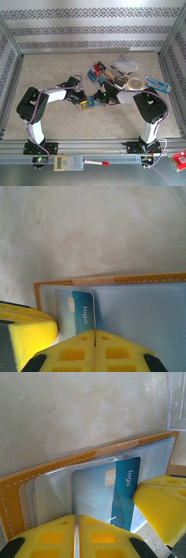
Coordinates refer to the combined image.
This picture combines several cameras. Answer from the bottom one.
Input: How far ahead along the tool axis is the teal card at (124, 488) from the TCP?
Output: 2.3 cm
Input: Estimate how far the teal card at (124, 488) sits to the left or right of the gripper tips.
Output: Right 3.4 cm
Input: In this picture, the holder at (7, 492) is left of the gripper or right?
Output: Left
